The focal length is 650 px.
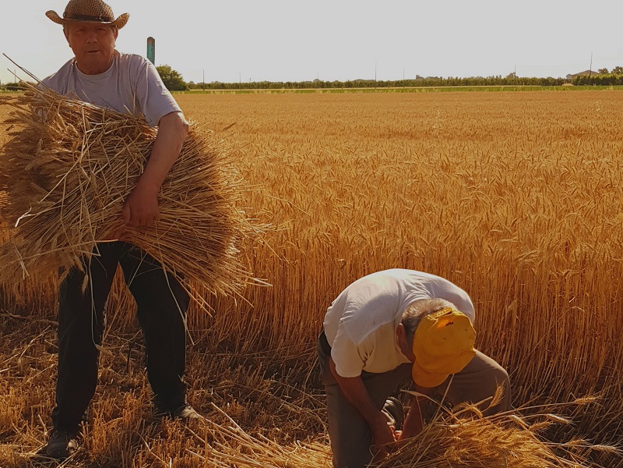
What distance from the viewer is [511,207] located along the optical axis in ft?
12.6

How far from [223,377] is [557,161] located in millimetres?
4191

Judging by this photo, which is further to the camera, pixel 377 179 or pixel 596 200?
pixel 377 179

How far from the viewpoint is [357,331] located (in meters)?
2.16

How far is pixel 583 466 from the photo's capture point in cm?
246

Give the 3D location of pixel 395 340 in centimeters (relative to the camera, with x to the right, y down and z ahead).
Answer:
(28, 36, 218)

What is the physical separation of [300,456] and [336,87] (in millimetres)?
68704

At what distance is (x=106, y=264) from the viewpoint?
270 centimetres

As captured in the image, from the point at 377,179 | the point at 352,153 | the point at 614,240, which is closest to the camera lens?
the point at 614,240

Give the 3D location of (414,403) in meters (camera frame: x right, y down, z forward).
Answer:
(0.36, 0.60, 2.29)

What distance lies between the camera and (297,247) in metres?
3.66

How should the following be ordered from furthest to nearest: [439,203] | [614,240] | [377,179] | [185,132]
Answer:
[377,179]
[439,203]
[614,240]
[185,132]

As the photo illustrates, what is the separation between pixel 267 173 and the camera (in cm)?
512

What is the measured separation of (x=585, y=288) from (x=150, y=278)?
1.99 meters

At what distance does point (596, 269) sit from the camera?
3.07m

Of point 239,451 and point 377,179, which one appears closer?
point 239,451

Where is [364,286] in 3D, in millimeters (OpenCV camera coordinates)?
(187, 184, 2275)

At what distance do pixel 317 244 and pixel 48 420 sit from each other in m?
1.60

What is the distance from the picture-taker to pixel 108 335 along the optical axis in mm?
3967

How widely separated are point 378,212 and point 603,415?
1.61 metres

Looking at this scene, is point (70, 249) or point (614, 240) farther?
point (614, 240)

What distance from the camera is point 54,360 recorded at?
370 cm

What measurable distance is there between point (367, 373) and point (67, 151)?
4.77ft
